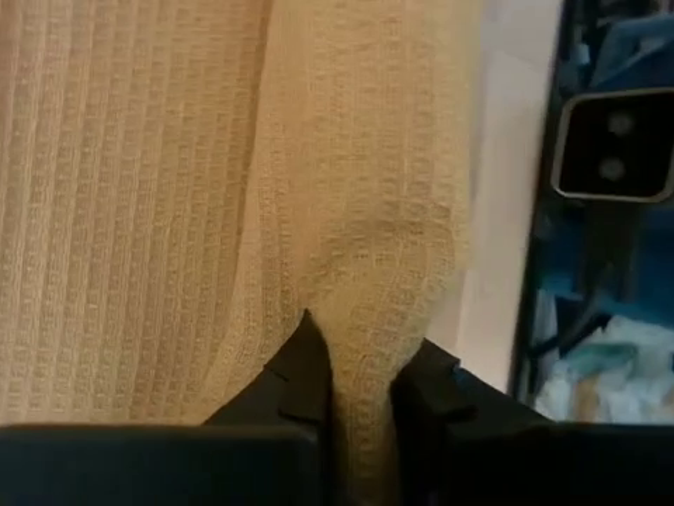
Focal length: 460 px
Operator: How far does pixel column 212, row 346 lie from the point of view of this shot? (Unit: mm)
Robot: Somewhere near 121 mm.
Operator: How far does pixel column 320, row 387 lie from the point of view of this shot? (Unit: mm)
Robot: Somewhere near 68 mm.
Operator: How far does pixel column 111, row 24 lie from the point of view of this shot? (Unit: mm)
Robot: Somewhere near 96 mm.
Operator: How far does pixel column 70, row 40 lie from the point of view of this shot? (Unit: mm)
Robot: Somewhere near 91 mm.
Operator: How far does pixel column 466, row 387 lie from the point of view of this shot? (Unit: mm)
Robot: Somewhere near 69 mm.
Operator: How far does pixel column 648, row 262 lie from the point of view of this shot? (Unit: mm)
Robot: Somewhere near 199 mm.
